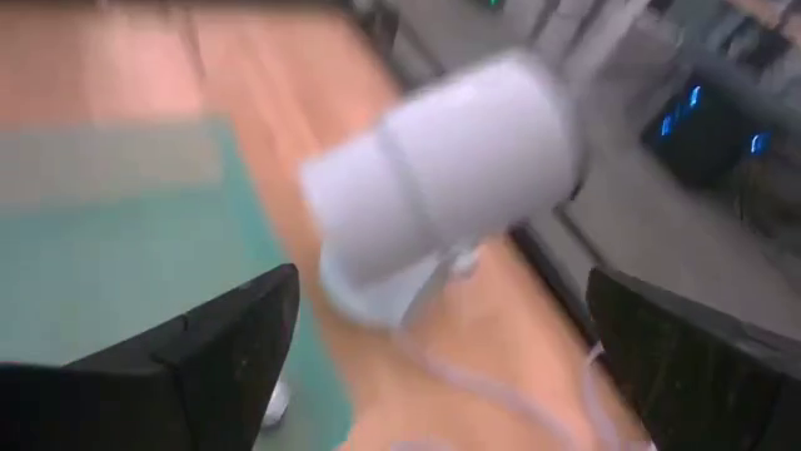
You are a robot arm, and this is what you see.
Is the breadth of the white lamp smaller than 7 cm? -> nope
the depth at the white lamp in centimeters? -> 22.3 cm
